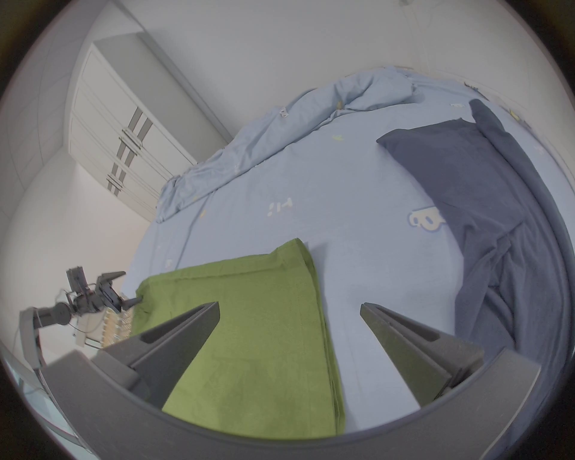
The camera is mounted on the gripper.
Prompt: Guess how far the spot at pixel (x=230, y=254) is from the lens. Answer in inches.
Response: 10.6

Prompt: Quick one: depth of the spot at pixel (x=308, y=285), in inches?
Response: 6.6

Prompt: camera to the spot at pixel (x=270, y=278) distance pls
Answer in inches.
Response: 7.7

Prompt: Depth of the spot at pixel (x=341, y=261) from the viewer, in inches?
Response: 6.6

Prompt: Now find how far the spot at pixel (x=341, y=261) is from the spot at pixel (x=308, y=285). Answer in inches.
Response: 1.8

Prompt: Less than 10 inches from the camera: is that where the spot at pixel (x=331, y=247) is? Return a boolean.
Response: true

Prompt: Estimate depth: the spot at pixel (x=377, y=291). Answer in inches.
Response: 5.2

